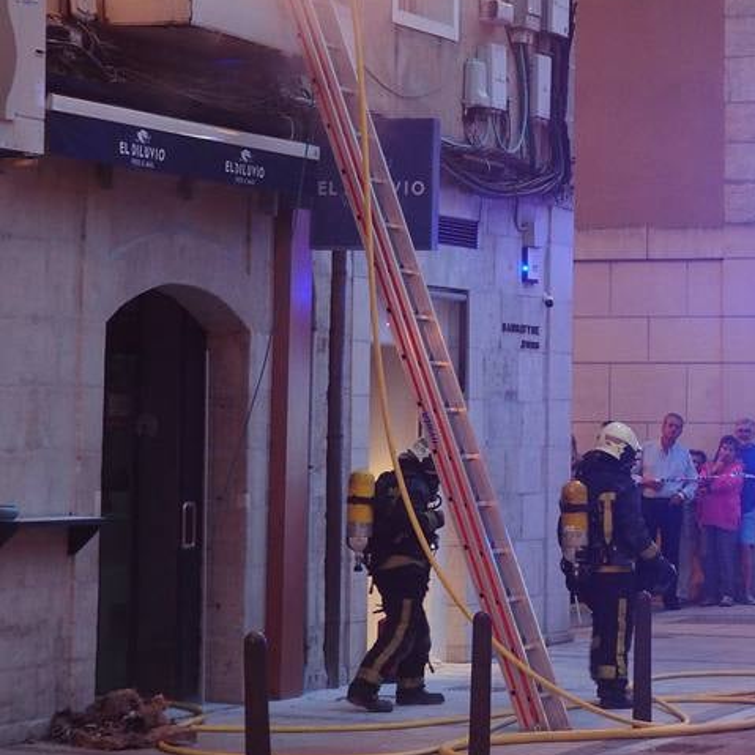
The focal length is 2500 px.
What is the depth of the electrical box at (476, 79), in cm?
1750.0
